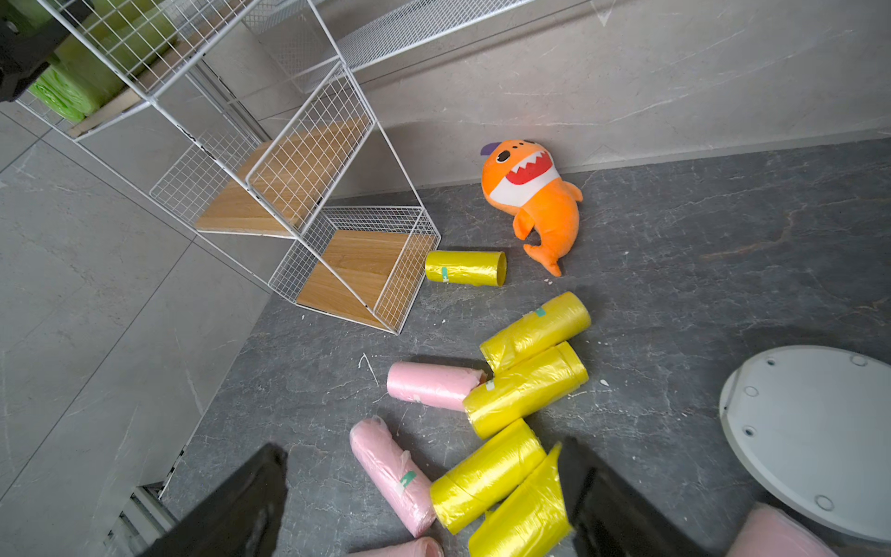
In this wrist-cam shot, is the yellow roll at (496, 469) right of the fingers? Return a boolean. True
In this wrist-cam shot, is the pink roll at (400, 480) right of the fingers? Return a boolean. False
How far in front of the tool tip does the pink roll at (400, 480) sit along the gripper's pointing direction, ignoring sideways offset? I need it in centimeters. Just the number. 16.7
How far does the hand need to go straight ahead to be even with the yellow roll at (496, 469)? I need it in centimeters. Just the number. 15.3
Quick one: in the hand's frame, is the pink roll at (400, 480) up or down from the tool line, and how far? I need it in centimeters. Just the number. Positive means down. 27.4
